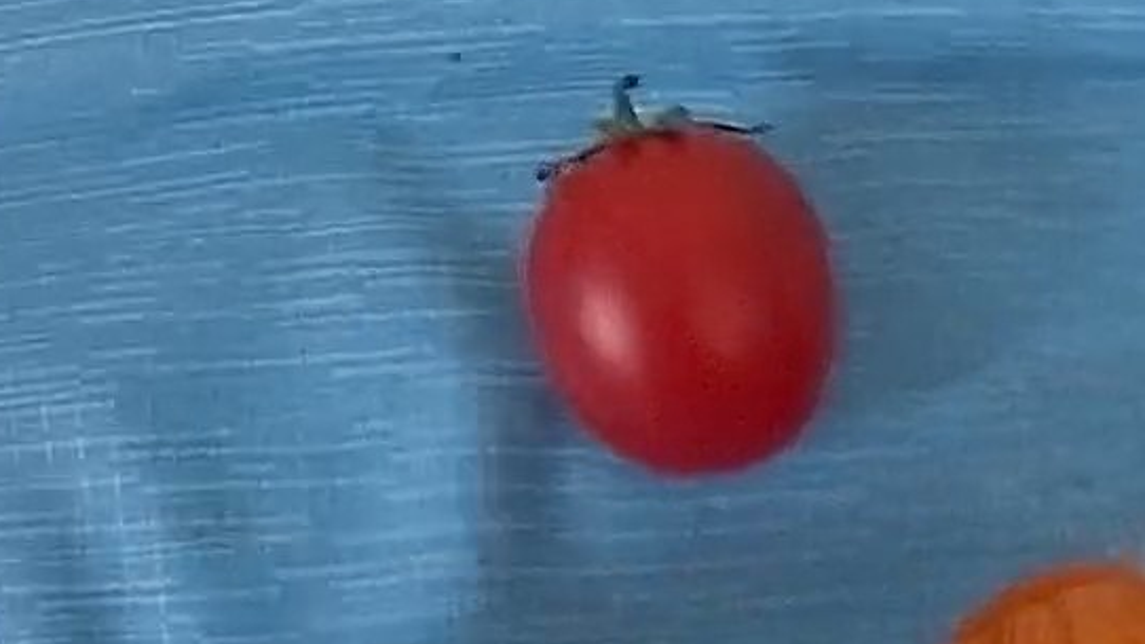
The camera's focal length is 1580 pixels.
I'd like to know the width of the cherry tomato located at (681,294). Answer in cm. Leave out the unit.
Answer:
3.0
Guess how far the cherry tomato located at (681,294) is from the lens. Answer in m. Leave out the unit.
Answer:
0.142
